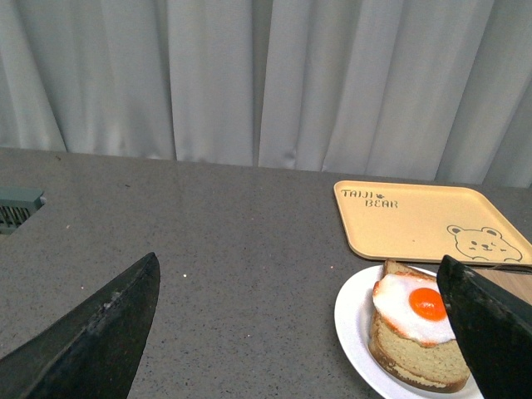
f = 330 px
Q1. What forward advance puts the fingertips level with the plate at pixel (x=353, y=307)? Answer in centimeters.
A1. 20.6 cm in the pointing direction.

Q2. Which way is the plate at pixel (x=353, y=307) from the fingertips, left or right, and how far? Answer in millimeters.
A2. Looks like 98 mm to the right.

